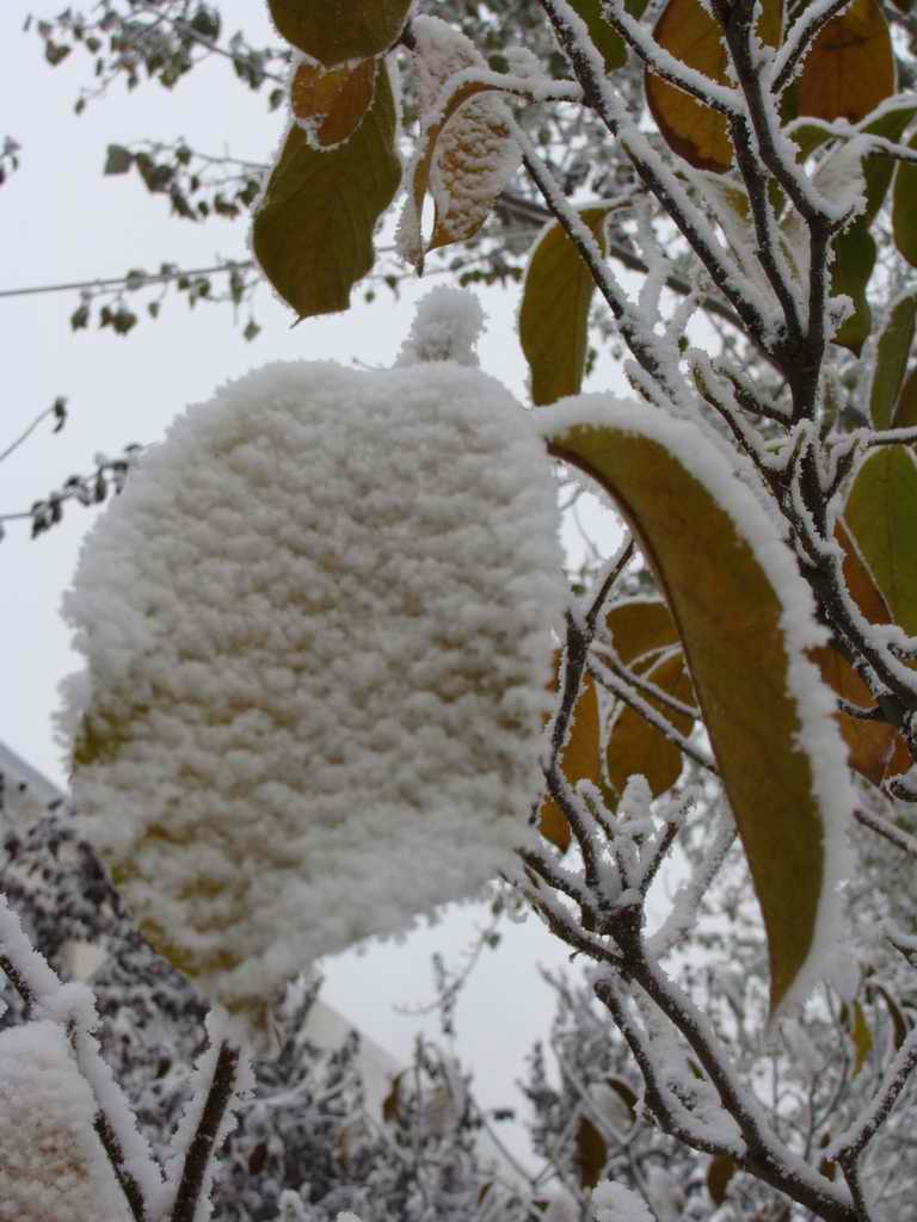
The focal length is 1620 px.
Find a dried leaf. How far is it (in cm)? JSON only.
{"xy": [327, 209], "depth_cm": 42.2}
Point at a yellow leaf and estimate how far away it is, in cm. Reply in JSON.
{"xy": [731, 655], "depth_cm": 24.5}
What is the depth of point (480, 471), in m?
0.25
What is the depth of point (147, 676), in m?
0.24
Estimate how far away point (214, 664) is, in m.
0.24
